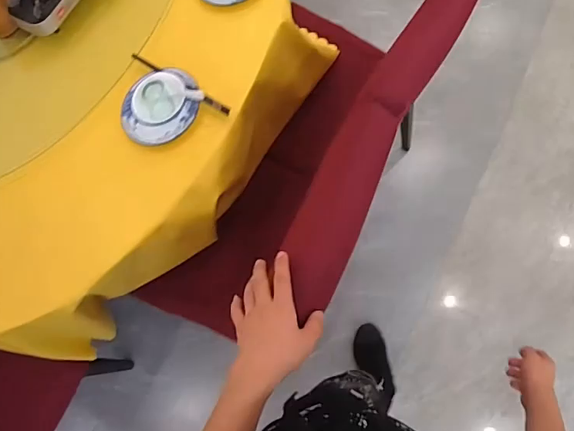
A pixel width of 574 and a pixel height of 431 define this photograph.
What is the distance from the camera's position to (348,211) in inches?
24.24

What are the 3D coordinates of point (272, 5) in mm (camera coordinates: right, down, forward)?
(-48, -435, 941)

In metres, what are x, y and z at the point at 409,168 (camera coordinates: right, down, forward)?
(0.420, -0.160, 1.594)

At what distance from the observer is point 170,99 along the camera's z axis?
2.819 feet

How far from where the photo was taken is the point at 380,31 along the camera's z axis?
75.61 inches

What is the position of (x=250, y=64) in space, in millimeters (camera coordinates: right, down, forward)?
(-80, -289, 900)

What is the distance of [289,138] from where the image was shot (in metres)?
1.176

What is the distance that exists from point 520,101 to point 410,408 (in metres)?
1.209

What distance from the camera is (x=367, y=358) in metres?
1.433

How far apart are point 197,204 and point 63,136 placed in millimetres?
361

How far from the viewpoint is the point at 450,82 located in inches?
66.76

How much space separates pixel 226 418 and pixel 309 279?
0.202 m

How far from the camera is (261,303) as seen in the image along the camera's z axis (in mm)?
572

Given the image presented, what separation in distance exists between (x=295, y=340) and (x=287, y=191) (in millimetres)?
645

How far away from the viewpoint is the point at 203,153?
86.0cm

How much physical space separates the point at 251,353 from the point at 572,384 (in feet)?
4.697

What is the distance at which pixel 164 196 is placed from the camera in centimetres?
83.3
